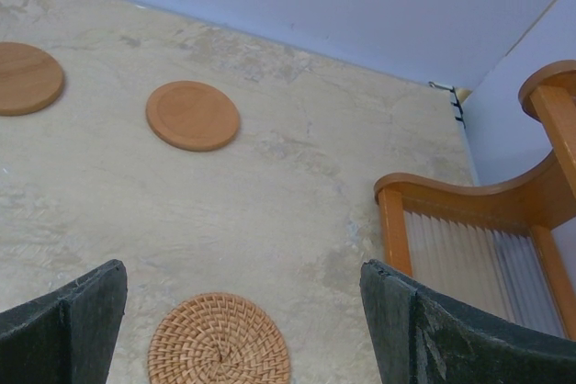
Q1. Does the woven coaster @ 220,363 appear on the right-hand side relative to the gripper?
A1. No.

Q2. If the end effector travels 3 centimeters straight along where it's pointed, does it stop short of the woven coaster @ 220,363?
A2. No.

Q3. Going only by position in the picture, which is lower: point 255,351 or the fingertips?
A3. Point 255,351.

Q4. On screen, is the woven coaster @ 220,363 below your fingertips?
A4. Yes.

